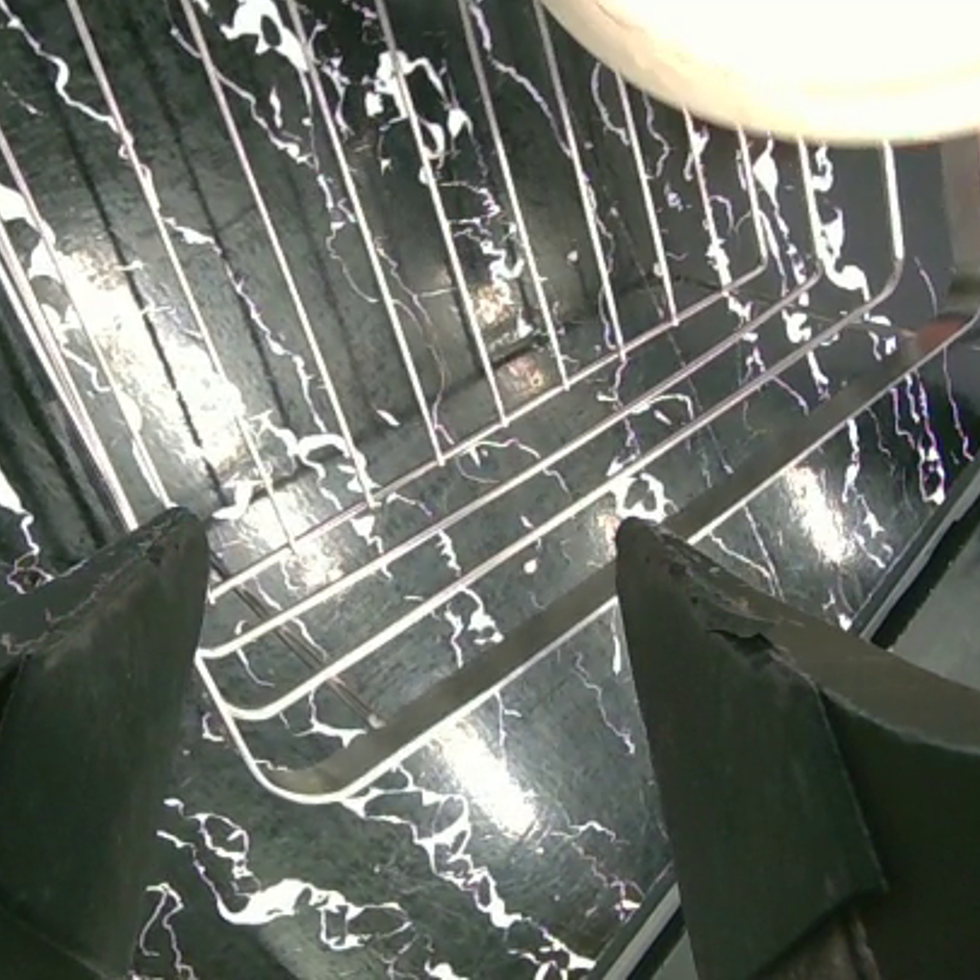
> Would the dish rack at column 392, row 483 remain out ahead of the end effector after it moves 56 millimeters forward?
yes
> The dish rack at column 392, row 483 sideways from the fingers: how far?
11 millimeters left
